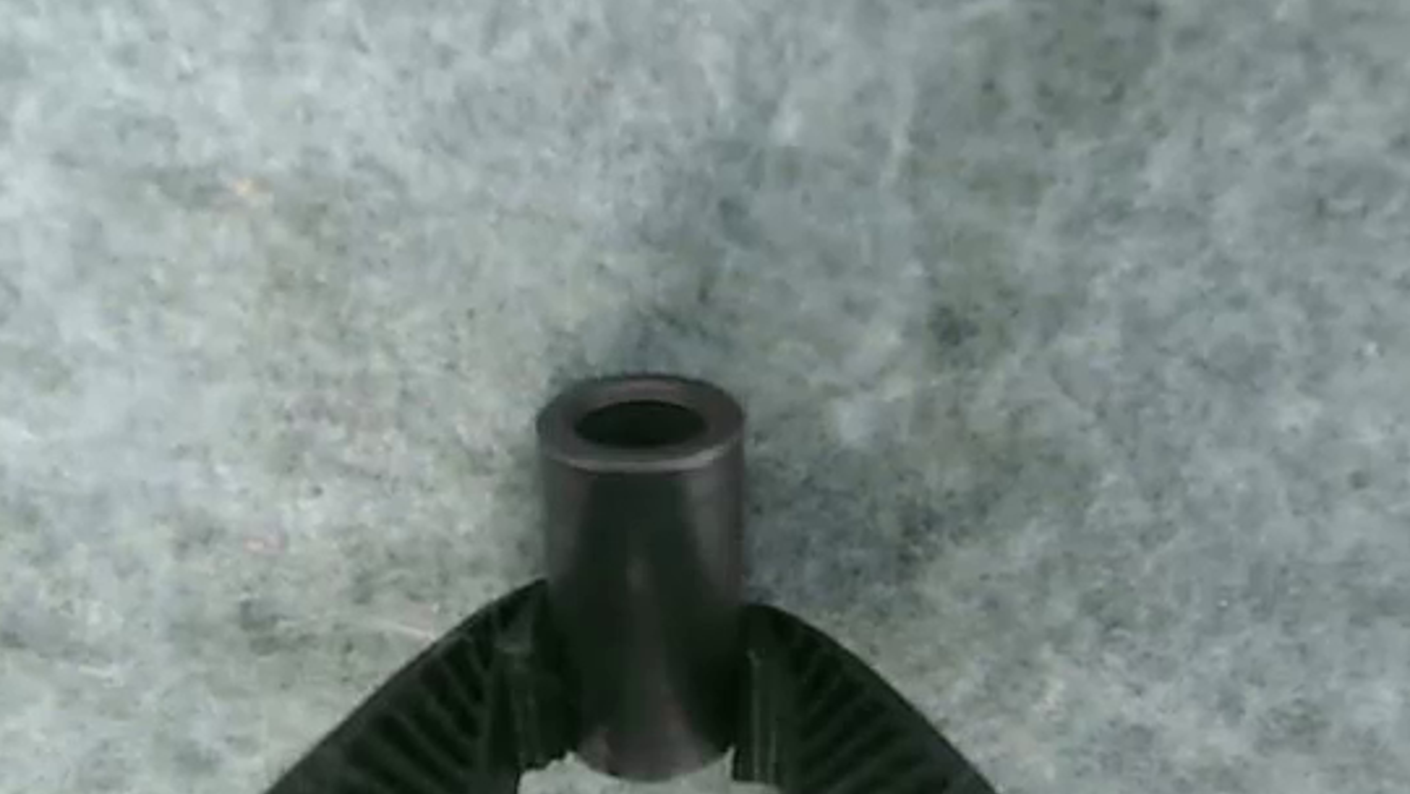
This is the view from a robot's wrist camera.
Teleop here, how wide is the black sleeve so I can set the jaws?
0.018 m.
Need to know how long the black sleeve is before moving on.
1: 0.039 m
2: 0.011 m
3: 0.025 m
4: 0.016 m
1
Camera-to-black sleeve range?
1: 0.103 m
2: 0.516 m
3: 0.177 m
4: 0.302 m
1
